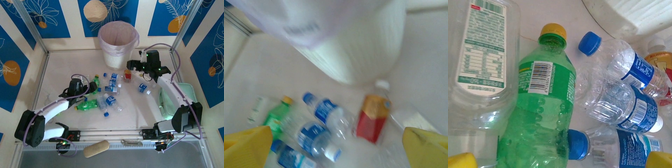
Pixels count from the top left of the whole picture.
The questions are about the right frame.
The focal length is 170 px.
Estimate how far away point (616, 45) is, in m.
0.237
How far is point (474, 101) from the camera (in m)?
0.110
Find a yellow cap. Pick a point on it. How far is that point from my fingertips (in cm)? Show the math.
Where the fingertips would meet: at (560, 161), depth ≈ 9.4 cm
Yellow cap: at (554, 30), depth ≈ 18.3 cm
Ahead = object depth − fingertip depth = 18.3 − 9.4 = 8.9 cm
Right of the fingertips ≈ -0.5 cm
Down from the fingertips ≈ -10.8 cm
Total distance = √(ahead² + right² + down²) = √(8.9² + (-0.5)² + (-10.8)²) = 14.0 cm
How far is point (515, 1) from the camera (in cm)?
21.6
